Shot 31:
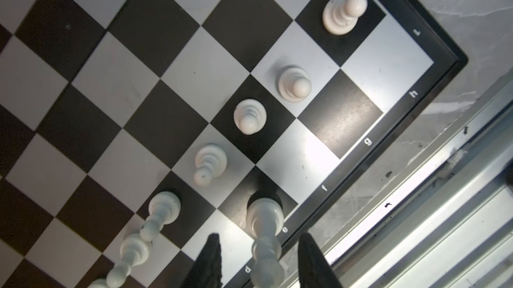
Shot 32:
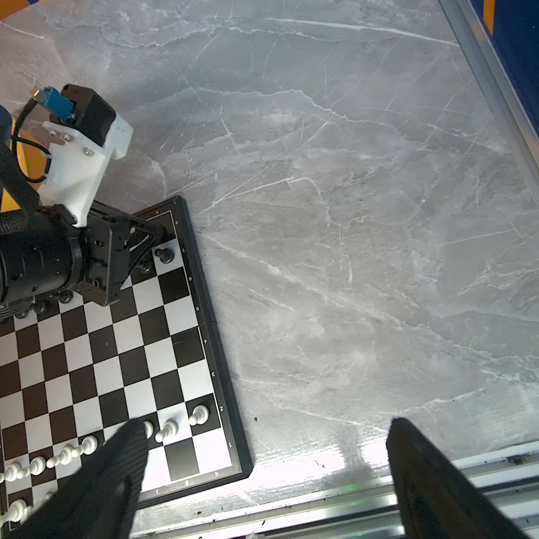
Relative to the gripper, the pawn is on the left.
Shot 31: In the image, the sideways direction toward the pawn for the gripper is right.
